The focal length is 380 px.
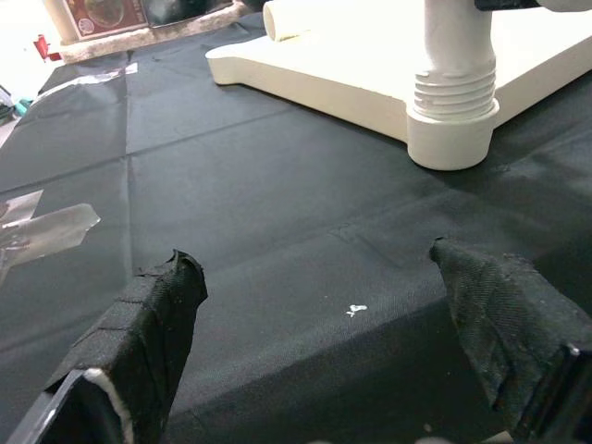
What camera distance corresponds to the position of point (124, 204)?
273 millimetres

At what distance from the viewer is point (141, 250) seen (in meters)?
0.227

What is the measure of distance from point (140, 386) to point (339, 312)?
0.360 ft

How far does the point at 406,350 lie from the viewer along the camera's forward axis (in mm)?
154

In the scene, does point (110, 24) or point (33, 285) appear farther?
point (110, 24)

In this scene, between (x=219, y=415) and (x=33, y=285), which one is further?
(x=33, y=285)

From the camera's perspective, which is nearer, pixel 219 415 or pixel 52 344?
pixel 219 415

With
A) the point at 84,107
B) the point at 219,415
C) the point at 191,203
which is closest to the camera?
the point at 219,415

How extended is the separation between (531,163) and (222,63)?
0.369m

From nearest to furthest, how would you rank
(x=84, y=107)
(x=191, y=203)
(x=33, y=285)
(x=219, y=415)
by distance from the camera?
(x=219, y=415) → (x=33, y=285) → (x=191, y=203) → (x=84, y=107)

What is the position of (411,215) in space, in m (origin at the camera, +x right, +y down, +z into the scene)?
(0.062, -0.004, 0.210)

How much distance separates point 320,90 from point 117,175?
0.630 ft

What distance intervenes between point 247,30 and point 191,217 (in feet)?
1.964

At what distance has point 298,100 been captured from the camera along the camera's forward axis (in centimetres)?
38.6

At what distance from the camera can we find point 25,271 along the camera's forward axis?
22.7 cm

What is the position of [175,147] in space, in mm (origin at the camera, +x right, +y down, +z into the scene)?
(-111, -68, 341)

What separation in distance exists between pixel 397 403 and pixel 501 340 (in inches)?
3.70

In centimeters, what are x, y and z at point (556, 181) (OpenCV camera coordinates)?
(14.5, -2.3, 21.2)

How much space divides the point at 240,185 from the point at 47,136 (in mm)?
290

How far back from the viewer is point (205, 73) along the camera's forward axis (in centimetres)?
52.9

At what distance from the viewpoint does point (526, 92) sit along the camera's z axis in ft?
0.903

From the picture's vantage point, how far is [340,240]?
20.3 centimetres

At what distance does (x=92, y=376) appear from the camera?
0.057 meters
